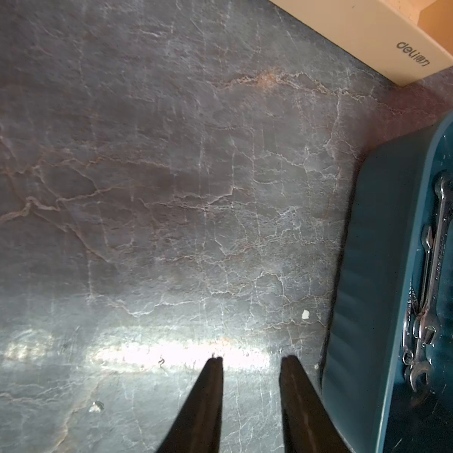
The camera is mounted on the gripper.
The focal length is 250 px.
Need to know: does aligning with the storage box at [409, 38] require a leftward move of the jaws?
No

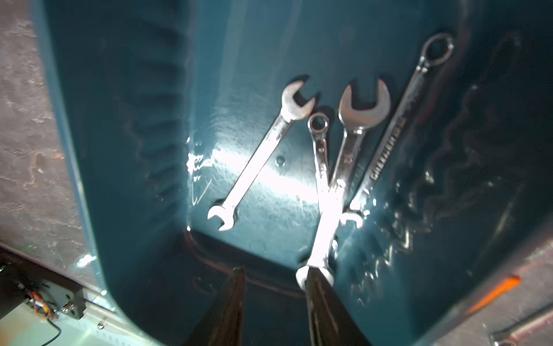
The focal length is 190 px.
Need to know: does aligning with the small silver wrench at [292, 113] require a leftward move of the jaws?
No

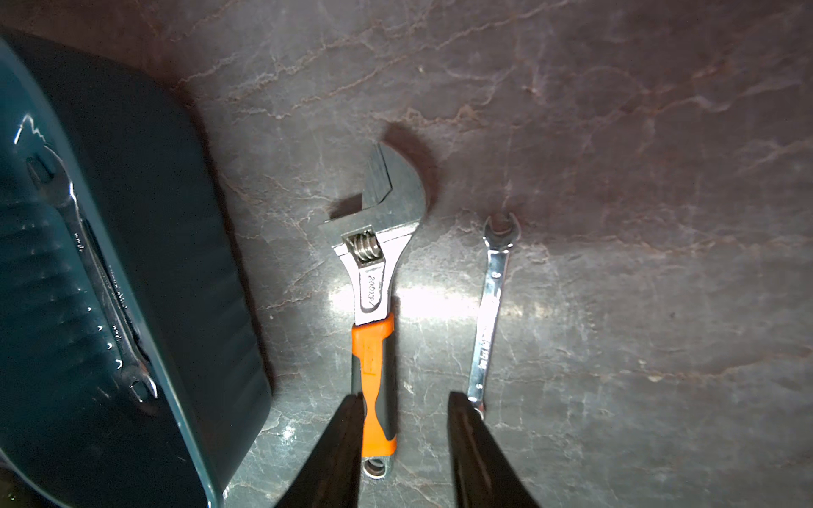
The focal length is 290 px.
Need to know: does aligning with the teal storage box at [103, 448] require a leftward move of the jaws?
Yes

